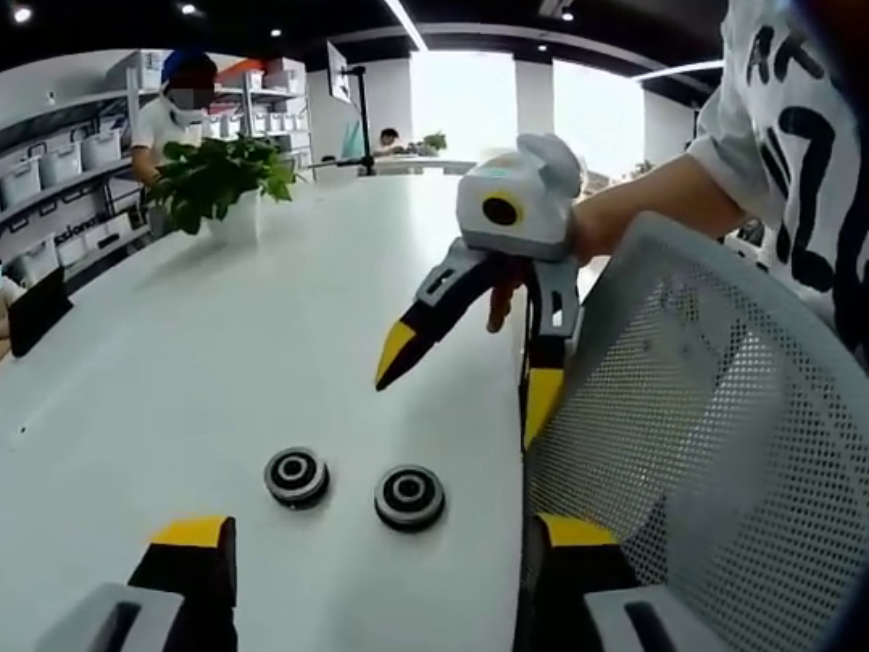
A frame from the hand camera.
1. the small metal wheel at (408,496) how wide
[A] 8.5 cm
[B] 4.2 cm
[B] 4.2 cm
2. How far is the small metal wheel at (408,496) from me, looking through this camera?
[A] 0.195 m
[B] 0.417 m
[A] 0.195 m
